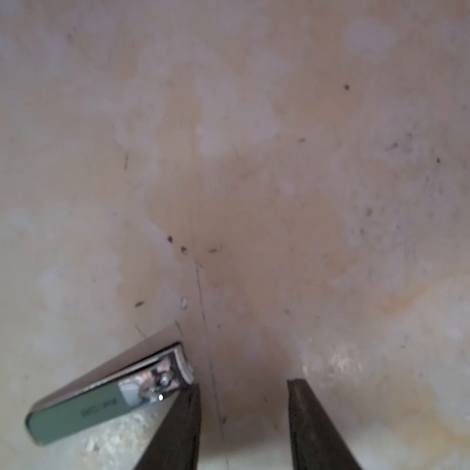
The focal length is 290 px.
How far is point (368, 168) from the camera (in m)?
0.10
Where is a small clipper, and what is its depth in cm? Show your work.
Pixel: (124, 385)
Edges: (28, 432), (184, 354)
Apparent size = √((184 − 28)² + (432 − 354)²) = 174 px
Real size ≈ 5.9 cm
Distance from the camera = focal length × real size ÷ apparent size = 290 × 5.9 ÷ 174 = 9.8 cm
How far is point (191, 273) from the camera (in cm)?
10.0
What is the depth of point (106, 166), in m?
0.10
